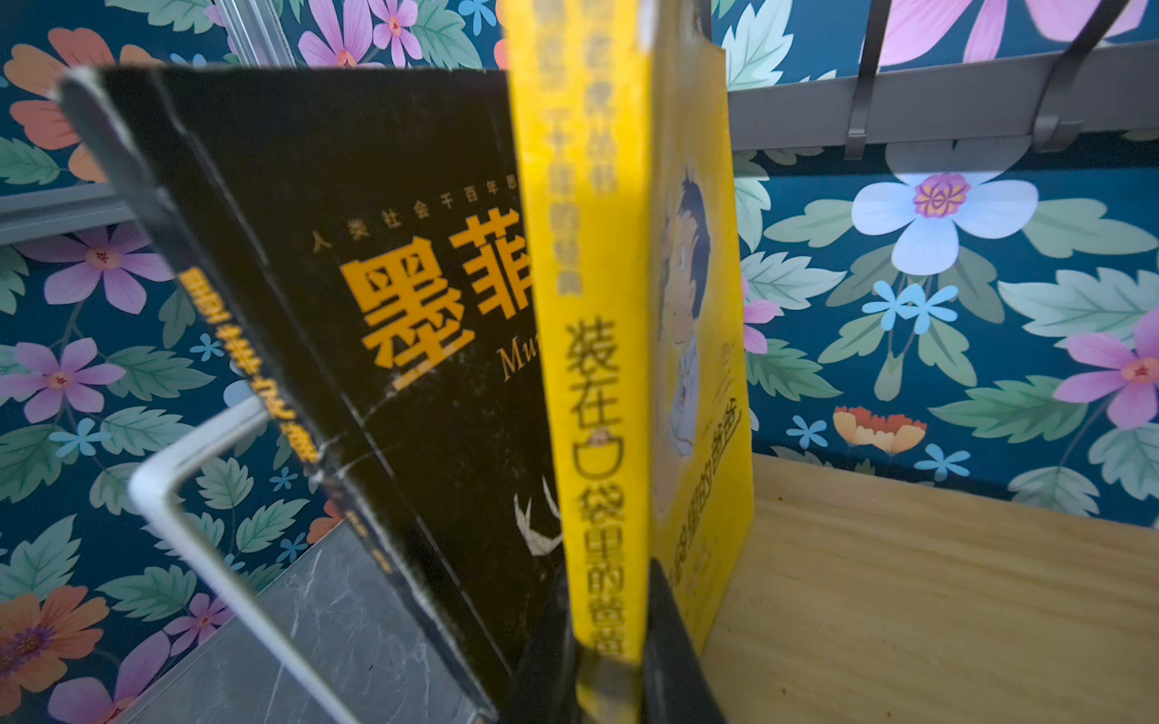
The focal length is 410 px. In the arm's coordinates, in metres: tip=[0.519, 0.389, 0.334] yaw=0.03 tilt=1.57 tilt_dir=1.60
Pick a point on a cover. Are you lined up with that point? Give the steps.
Cover: at (335, 230)
Where the gripper would land if it went straight down: below the image
Gap right in the image: about -0.045 m
Gap up in the image: about 0.021 m
Image right, in the arm's axes = (cos(yaw), sin(yaw)) = (cos(0.03), sin(0.03)) = (1.000, 0.030)
Image up, in the arm's axes = (-sin(yaw), cos(yaw)) = (-0.030, 1.000)
Move = gap right * image right + gap up * image up = -0.045 * (1.000, 0.030) + 0.021 * (-0.030, 1.000) = (-0.046, 0.020) m
New position = tip + move = (0.519, 0.389) + (-0.046, 0.020) = (0.473, 0.409) m
Length of the move = sqrt((-0.046)^2 + 0.020^2) = 0.050 m
Lined up (within 0.02 m)? 0.050 >= 0.02, so no
